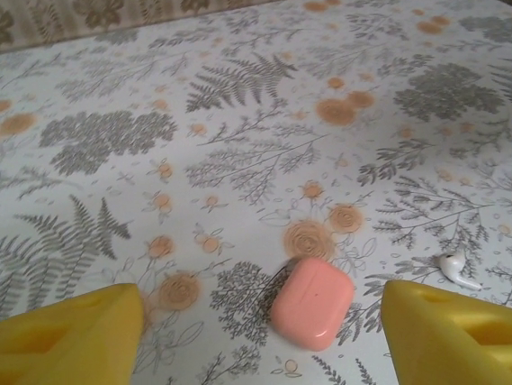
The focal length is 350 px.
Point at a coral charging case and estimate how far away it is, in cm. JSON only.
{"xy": [310, 306], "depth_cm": 22.7}
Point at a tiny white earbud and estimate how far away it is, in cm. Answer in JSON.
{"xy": [451, 263], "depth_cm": 26.1}
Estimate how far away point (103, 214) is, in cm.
28.8
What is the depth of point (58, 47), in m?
0.448
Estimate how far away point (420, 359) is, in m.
0.073
